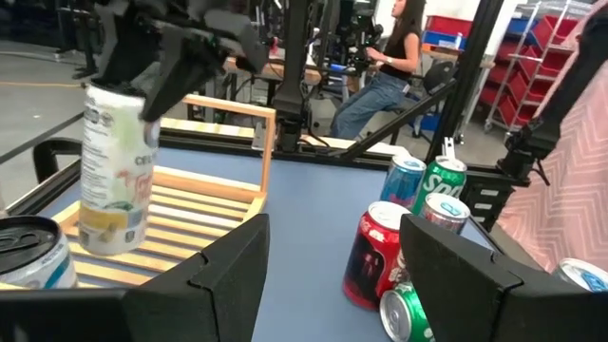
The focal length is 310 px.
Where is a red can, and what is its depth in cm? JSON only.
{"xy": [376, 265], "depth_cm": 34.3}
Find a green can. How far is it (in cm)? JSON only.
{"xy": [444, 180], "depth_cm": 49.4}
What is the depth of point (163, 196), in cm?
51.6
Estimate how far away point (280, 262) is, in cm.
43.2
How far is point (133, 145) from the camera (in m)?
0.26
